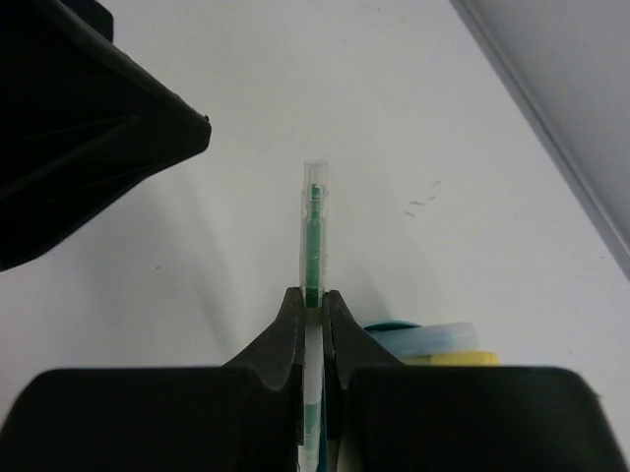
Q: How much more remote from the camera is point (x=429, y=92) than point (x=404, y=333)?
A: ~19 centimeters.
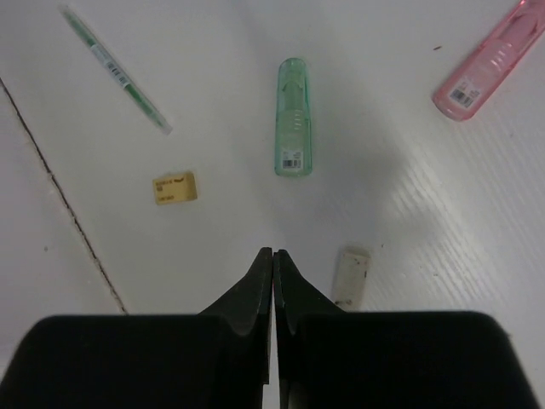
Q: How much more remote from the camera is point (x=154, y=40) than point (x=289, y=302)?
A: ~19 centimeters.
